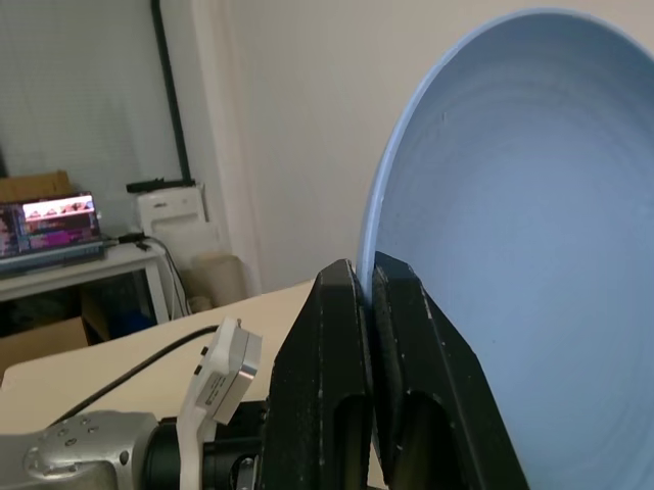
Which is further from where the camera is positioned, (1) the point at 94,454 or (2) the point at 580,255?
(1) the point at 94,454

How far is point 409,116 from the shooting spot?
0.301 ft

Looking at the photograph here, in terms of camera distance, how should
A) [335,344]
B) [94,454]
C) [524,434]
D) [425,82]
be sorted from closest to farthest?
[335,344] < [425,82] < [524,434] < [94,454]

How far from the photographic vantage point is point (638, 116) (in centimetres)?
15.6

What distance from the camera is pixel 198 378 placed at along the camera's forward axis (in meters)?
0.22

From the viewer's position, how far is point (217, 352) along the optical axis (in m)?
0.21

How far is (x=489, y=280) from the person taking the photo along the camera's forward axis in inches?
5.26

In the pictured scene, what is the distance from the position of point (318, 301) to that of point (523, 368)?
10.1cm

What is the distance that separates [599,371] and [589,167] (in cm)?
7.8

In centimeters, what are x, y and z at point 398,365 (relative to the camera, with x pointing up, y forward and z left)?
(-1.9, 6.4, -1.2)

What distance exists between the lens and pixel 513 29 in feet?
0.39

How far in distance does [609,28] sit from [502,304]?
101 mm

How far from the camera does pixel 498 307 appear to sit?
13.4cm

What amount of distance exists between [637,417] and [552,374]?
1.48 inches

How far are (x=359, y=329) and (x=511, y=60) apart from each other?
0.11m

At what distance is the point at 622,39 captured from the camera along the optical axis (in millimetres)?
138

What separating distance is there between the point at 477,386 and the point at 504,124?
106 millimetres

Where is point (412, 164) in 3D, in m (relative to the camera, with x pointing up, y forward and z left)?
(0.023, 0.115, -0.026)

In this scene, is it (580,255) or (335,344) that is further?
(580,255)

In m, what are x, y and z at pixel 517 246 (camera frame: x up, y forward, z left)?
(-0.001, 0.140, -0.069)

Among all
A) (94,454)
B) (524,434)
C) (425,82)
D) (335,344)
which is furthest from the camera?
(94,454)

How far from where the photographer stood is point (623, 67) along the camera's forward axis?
146mm
